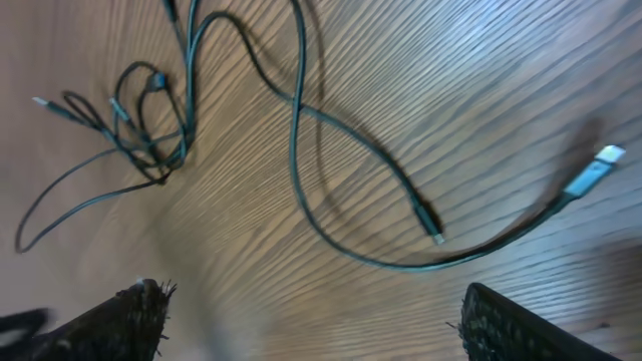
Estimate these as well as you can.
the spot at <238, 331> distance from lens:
45 cm.
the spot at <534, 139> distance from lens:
17 cm.
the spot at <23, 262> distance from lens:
82 cm.
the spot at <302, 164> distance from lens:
27 cm.
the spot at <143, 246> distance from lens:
53 cm.
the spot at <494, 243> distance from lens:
20 cm.
